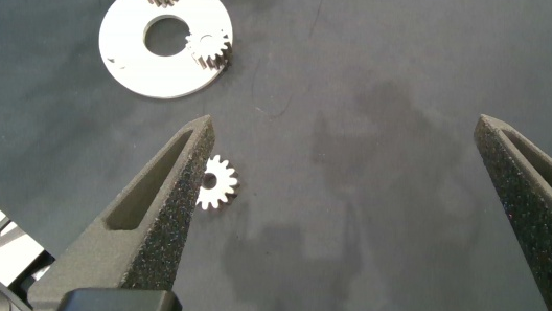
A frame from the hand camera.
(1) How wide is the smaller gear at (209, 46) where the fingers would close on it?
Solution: It measures about 1.5 inches.
